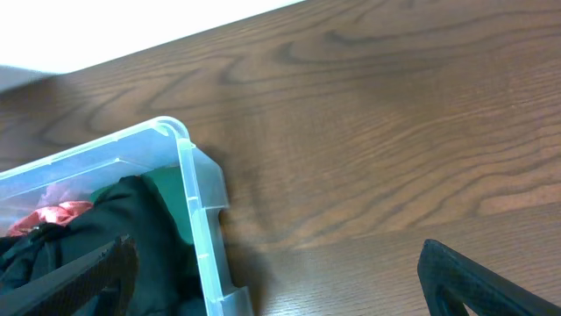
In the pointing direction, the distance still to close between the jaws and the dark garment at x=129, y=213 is 19.6 cm.
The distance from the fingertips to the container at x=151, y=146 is 27.2 cm.
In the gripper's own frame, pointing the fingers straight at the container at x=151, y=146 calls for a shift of 14.5 cm to the left and 5.1 cm down.
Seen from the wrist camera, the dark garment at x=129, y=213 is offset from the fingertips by 17.2 cm to the left.
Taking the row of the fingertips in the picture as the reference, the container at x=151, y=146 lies above it.
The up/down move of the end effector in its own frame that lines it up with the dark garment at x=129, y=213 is 12.3 cm down.
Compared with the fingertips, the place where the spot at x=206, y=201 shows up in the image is higher.
